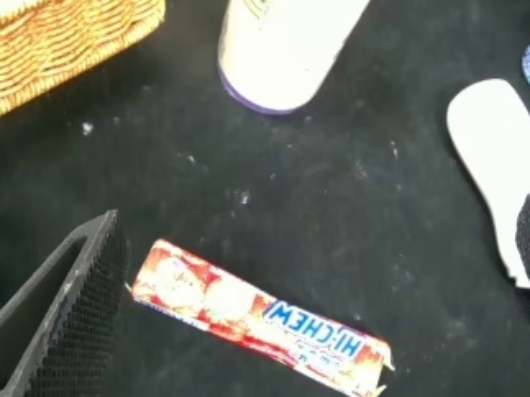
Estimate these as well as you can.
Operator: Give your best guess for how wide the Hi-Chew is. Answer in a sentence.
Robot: The physical width of the Hi-Chew comes out to 2.7 centimetres.
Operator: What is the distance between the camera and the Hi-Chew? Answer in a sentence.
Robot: The depth at the Hi-Chew is 24.8 centimetres.
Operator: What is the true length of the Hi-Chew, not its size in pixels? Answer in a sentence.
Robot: The estimate for the length of the Hi-Chew is 12.6 centimetres.
